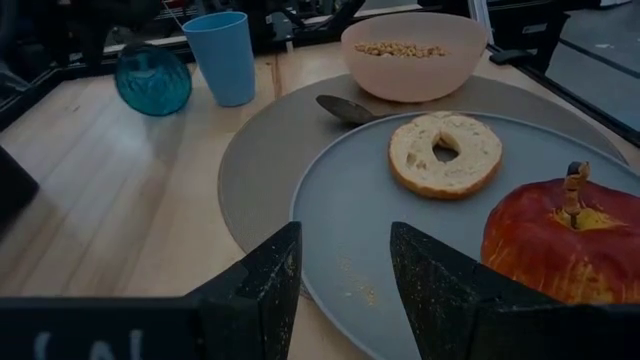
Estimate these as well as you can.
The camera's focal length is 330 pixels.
**Question:** Which is nearer to us in this shot, the bagel at x=436, y=179 or the light blue cup at x=216, y=33?
**Answer:** the bagel

**Question:** Set the gripper width for the bagel at x=436, y=179: how wide is it?
**Answer:** approximately 0.094 meters

**Question:** Camera-to-plate at x=350, y=198 range?
**Answer:** approximately 0.271 meters

